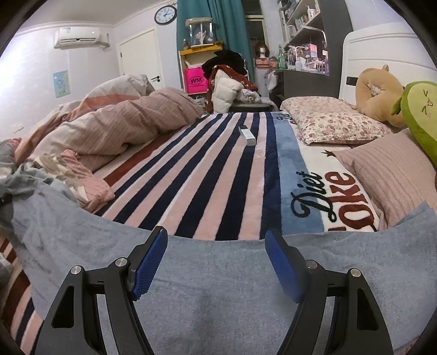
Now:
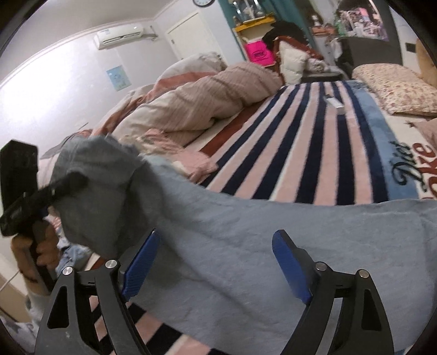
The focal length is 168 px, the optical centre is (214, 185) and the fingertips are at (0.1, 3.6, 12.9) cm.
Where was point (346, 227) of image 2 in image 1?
[221, 264]
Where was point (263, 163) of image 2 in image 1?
[155, 194]
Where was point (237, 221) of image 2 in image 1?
[111, 248]
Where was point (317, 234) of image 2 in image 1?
[186, 270]
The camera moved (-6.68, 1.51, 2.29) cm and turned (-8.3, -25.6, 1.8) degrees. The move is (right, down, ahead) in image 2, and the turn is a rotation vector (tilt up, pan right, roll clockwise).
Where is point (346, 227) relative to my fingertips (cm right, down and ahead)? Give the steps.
Match in image 1: (221, 264)
Lens distortion: too large to triangulate
Depth ≈ 14.8 cm
Right of the camera ≈ 15.6 cm
Down from the camera ≈ 5.0 cm
Offset = (right, down, depth) - fingertips = (15.6, 5.0, 14.8) - (0.1, 3.6, 12.9) = (15.5, 1.4, 1.9) cm
Between the fingers? no
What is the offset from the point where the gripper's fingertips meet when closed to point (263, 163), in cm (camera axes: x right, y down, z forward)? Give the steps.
Match in image 1: (155, 194)
Lens distortion: too large to triangulate
Depth ≈ 34.0 cm
Right of the camera ≈ 10.2 cm
Down from the camera ≈ -4.5 cm
Offset = (right, down, depth) - fingertips = (10.2, -4.5, 34.0) - (0.1, 3.6, 12.9) = (10.1, -8.1, 21.1) cm
Between the fingers? no
